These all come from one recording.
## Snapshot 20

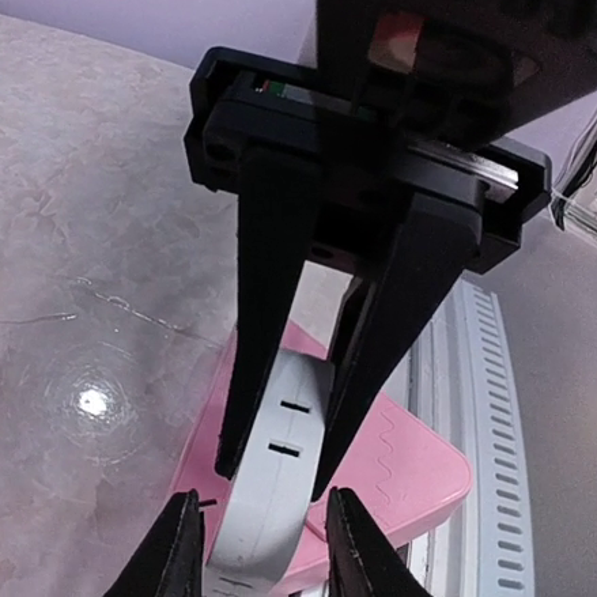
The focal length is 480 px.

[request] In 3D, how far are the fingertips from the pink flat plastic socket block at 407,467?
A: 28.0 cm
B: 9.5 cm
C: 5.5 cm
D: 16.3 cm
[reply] B
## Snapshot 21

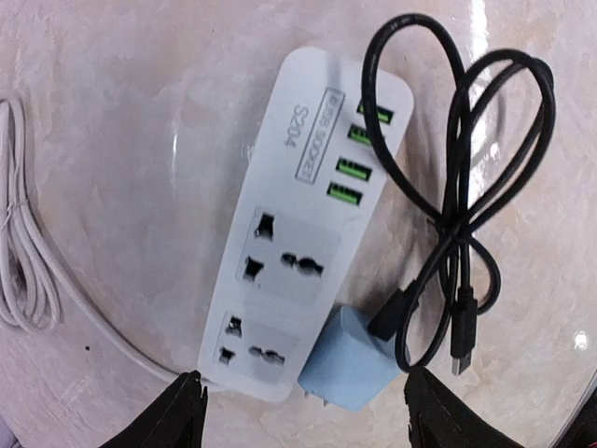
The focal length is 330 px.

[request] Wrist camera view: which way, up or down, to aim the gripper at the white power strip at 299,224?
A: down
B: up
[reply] B
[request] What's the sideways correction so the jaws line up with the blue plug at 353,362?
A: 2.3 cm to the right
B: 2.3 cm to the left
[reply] A
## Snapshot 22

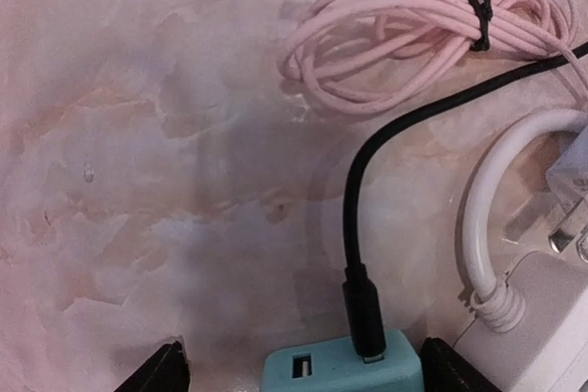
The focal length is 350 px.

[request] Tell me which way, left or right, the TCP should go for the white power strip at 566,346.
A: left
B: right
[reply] B
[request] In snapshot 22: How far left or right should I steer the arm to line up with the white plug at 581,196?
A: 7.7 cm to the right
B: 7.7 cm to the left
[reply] A
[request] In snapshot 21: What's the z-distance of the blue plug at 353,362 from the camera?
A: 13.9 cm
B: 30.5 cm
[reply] A
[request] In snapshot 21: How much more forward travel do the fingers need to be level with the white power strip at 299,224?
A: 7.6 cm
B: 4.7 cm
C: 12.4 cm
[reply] B
